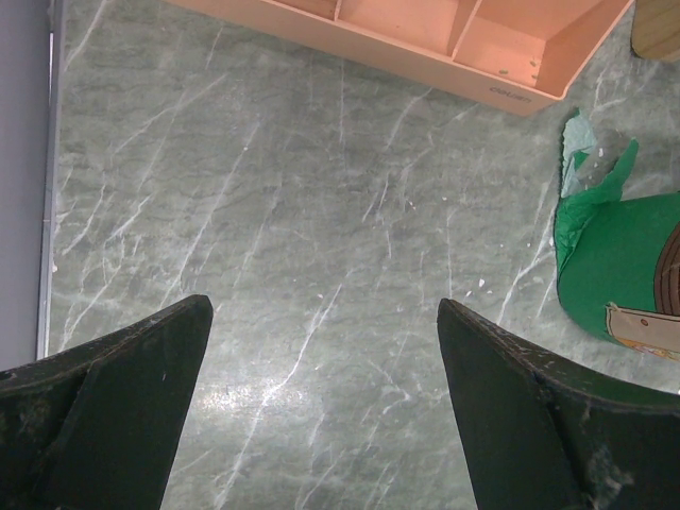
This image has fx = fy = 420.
camera to the table roll at column 616, row 267 distance pls
Tell me briefly. -> That's 10.9 in.
Which is farther away in this picture, the spot at pixel column 437, row 413 or the spot at pixel column 598, row 384? Tell me briefly. -> The spot at pixel column 437, row 413 is further.
Between the spot at pixel column 502, row 478 and the spot at pixel column 533, row 152, which is nearer the lens? Tell me briefly. -> Going with the spot at pixel column 502, row 478.
How far does the spot at pixel column 403, row 78 lie from the point of view of this shot? Tell me briefly. -> 12.2 in, roughly.
What's the camera's distance to the spot at pixel column 456, row 448? Tell me briefly. -> The spot at pixel column 456, row 448 sits about 13.0 in away.
Say how far the spot at pixel column 533, row 152 is from the table roll at column 616, row 267. Tell me briefly. -> Somewhere around 4.2 in.
Depth of the spot at pixel column 366, row 55 from the viewer? Tell me briefly. -> It's 11.4 in away.
Distance of the spot at pixel column 437, row 413 relative to the spot at pixel column 366, row 55? Tell me briefly. -> Roughly 10.8 in.
